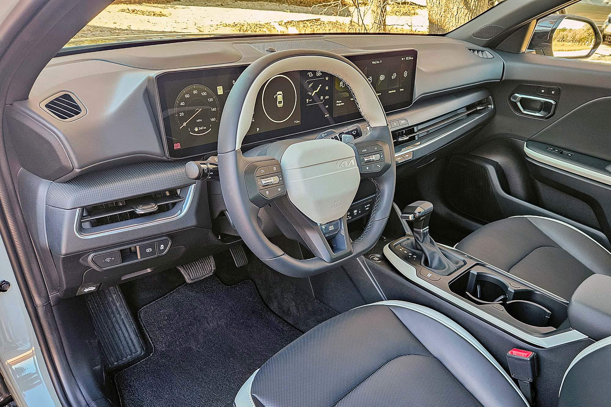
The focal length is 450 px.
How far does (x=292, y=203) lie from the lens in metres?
1.04

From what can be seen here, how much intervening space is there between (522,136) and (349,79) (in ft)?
4.30

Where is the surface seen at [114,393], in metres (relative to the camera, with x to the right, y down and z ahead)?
(-0.66, 0.66, 1.57)

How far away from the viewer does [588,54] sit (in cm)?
197

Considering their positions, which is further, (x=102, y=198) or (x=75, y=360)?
(x=75, y=360)

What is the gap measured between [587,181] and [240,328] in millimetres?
1550

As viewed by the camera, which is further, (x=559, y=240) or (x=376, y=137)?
(x=559, y=240)

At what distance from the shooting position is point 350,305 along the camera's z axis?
167cm

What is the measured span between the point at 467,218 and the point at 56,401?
72.9 inches

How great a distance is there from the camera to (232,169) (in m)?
0.95

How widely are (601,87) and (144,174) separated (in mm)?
1770

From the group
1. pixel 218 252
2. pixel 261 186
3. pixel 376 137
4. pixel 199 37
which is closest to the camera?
pixel 261 186

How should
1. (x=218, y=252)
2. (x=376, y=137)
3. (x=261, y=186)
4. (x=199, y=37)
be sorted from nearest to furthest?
(x=261, y=186), (x=376, y=137), (x=199, y=37), (x=218, y=252)

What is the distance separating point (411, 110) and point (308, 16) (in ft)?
1.84

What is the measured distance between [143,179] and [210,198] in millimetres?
206

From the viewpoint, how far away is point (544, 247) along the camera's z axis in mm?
1582

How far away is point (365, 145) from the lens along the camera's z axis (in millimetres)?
1146

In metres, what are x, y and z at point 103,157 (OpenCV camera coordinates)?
(-0.47, -0.11, 1.04)

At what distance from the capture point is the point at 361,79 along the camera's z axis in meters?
1.15

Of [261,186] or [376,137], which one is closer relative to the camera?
[261,186]

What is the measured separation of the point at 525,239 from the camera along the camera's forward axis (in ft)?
5.26

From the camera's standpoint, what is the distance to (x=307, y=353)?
1129 millimetres

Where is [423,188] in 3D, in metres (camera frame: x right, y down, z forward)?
(0.61, -0.08, 2.34)
